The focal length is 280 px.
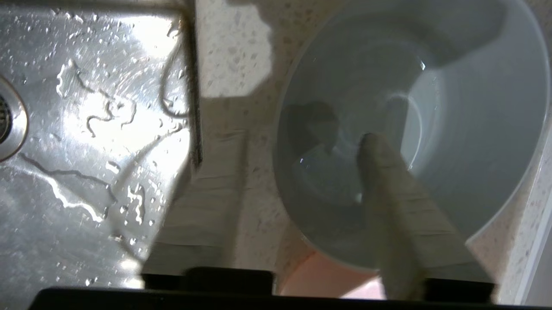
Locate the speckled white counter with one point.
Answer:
[233,52]

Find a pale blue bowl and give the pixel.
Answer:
(475, 129)

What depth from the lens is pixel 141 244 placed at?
36.3 centimetres

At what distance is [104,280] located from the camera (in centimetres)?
36.5

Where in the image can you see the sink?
[86,129]

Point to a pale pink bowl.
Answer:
(319, 279)

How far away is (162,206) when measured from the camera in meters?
0.356
